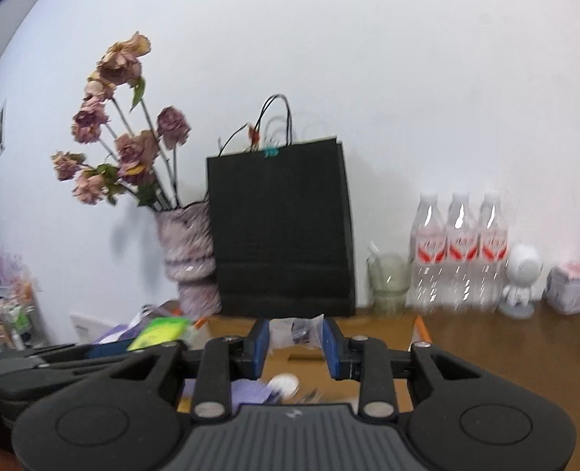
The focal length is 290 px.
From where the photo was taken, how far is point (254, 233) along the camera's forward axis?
51.0 cm

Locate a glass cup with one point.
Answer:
(387, 284)

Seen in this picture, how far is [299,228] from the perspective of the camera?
47.9 cm

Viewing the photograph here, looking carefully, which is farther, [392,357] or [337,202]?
[337,202]

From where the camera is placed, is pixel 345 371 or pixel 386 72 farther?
pixel 386 72

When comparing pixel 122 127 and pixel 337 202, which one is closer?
pixel 337 202

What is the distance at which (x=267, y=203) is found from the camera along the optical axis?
494mm

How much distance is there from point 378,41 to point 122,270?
0.936 metres

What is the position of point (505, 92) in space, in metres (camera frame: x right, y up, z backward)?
(0.418, 0.293, -0.398)

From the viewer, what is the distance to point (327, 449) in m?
0.042

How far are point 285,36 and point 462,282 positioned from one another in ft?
2.007

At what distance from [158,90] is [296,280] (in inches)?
23.14

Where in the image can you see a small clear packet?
(294, 333)

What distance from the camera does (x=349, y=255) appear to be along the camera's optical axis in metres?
0.468

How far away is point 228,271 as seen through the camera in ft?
1.760

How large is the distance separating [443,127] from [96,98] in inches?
25.15

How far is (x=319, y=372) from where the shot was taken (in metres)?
0.383

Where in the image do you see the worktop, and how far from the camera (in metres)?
(526, 350), 0.316 metres

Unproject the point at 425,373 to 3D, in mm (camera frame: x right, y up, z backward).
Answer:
(38, -38, -67)

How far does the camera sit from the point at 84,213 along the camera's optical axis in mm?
830
